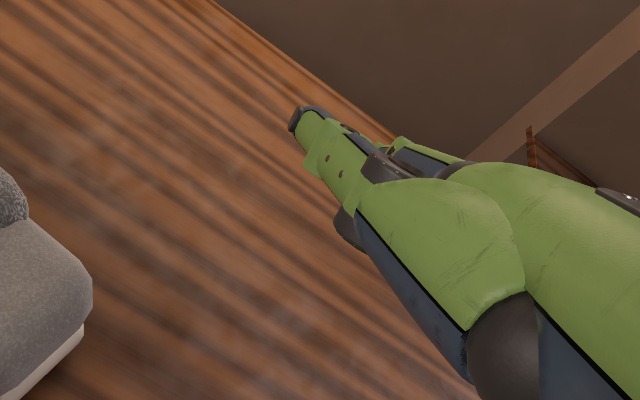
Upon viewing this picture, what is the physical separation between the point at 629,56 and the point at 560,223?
135.1 cm

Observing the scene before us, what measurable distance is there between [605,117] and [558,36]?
0.34m

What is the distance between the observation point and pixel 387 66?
66.92 inches

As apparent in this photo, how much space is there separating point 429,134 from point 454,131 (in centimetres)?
8.6

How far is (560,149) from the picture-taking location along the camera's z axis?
54.23 inches

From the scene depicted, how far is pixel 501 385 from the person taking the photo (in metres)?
0.07

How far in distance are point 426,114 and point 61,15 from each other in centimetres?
126.7

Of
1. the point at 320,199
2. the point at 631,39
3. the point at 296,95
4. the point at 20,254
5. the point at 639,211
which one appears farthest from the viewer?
the point at 631,39

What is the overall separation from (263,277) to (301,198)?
0.17 m

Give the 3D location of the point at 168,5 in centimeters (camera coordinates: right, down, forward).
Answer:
(-26.4, -33.9, 89.7)

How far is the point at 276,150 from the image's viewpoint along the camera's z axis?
0.83 meters

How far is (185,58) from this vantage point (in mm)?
838

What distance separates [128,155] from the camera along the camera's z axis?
2.173ft

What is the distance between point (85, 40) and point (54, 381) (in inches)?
19.23

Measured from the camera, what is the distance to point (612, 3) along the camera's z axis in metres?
1.42

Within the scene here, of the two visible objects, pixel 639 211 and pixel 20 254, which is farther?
pixel 20 254

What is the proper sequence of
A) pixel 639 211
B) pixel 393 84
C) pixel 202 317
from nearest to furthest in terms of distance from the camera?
pixel 639 211
pixel 202 317
pixel 393 84

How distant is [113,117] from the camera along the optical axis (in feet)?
2.25

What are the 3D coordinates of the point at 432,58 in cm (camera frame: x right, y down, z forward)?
(36.0, -45.3, 164.4)

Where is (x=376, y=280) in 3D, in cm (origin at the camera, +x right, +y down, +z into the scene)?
(8.5, 12.2, 77.7)

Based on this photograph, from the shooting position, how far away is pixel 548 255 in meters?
0.08

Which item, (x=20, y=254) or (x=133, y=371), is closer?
(x=20, y=254)

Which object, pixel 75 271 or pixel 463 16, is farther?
pixel 463 16
